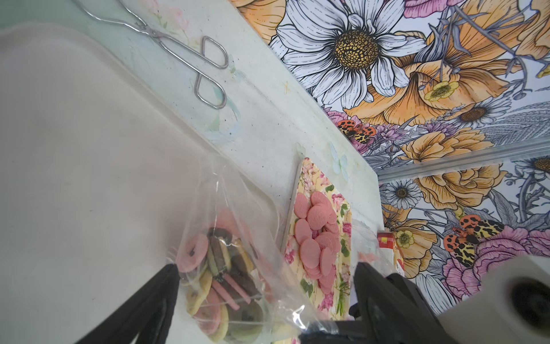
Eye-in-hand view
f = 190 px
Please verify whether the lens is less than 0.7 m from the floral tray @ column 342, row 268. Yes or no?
yes
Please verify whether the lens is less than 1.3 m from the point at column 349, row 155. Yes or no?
yes
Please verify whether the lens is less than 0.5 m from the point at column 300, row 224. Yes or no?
yes
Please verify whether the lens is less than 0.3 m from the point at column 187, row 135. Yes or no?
yes
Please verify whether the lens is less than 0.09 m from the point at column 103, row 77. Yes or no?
no
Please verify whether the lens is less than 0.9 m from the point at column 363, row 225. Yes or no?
yes
